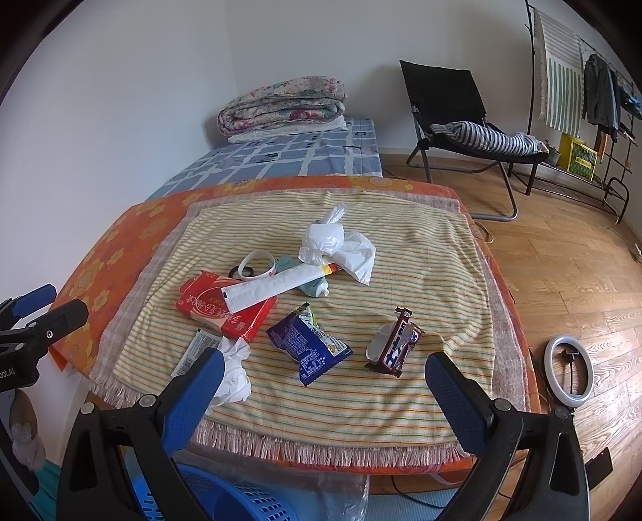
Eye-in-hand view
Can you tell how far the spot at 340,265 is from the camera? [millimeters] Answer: 349 mm or so.
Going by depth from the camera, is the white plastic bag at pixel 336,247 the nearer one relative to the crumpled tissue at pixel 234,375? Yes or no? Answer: No
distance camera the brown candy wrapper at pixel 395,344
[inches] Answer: 10.0 in.
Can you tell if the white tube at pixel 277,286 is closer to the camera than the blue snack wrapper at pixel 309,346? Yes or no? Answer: No
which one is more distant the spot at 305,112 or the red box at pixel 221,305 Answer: That's the spot at 305,112.
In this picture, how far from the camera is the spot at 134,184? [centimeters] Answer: Somewhere near 79.2 cm.
